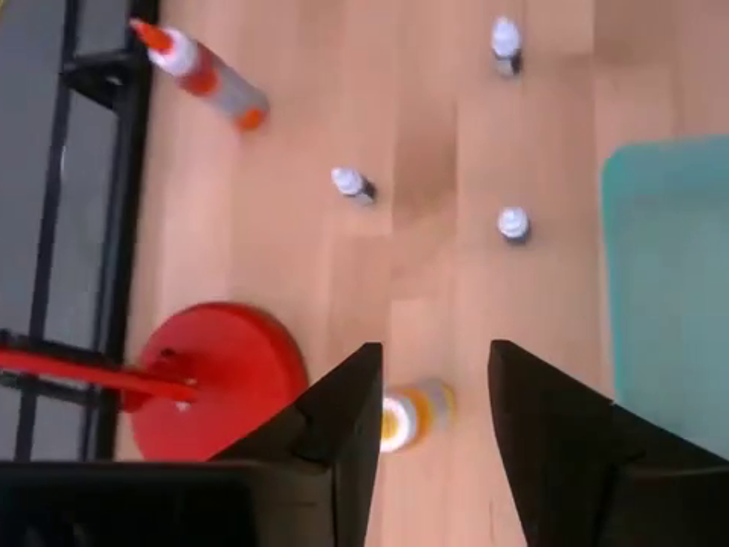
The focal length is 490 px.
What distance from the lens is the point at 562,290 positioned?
0.304m

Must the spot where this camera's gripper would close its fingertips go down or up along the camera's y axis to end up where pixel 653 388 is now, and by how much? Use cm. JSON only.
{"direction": "down", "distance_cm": 4.7}

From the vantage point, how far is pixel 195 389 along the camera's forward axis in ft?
1.132

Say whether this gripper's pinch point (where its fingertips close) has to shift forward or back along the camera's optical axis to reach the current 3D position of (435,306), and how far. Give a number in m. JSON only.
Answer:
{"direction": "forward", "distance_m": 0.224}

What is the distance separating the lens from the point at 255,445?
0.201 feet

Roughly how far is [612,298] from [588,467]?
261mm

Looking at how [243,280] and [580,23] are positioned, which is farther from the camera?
[243,280]

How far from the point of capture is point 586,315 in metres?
0.296

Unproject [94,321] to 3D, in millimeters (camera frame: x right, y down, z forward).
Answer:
(-224, 40, 422)

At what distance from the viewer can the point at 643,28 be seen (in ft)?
1.018

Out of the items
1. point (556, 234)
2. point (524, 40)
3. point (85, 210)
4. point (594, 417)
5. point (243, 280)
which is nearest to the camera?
point (594, 417)

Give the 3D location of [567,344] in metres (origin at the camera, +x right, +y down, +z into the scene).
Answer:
(0.126, 0.044, 0.298)

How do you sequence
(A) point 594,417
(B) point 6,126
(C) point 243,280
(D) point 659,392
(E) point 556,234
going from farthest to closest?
1. (B) point 6,126
2. (C) point 243,280
3. (E) point 556,234
4. (D) point 659,392
5. (A) point 594,417

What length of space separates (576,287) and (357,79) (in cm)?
22.6

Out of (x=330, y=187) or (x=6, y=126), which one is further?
(x=6, y=126)

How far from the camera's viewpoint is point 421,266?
34.1cm

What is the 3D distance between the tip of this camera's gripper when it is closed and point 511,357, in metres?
0.020

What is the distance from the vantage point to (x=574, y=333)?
11.69 inches

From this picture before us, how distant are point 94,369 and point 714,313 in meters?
0.363

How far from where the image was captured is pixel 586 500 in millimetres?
62

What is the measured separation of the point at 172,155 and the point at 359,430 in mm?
424

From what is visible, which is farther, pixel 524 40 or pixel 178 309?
pixel 178 309

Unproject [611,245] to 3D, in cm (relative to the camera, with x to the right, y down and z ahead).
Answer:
(15.4, -1.8, 29.7)

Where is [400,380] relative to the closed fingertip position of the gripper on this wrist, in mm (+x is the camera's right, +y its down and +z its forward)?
(7, 53, 225)

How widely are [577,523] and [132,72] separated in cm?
50.3

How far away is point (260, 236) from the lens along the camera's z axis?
1.289 feet

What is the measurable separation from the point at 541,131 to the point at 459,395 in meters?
0.185
